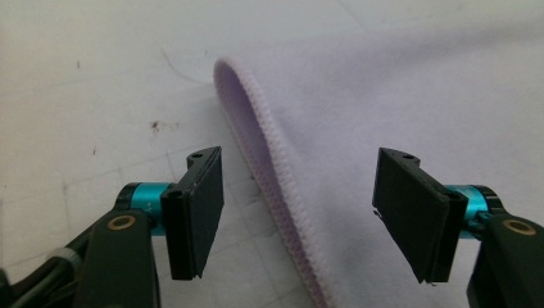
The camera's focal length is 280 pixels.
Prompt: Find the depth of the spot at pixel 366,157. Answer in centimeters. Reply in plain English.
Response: From the viewpoint of this photo, the spot at pixel 366,157 is 13.0 cm away.

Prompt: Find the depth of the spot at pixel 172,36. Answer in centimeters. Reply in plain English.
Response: From the viewpoint of this photo, the spot at pixel 172,36 is 16.7 cm away.

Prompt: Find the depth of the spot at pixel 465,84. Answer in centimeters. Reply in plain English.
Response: From the viewpoint of this photo, the spot at pixel 465,84 is 19.0 cm away.

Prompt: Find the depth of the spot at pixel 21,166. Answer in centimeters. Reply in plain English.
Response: From the viewpoint of this photo, the spot at pixel 21,166 is 10.9 cm away.

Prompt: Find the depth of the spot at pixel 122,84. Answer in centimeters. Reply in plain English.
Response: From the viewpoint of this photo, the spot at pixel 122,84 is 14.0 cm away.

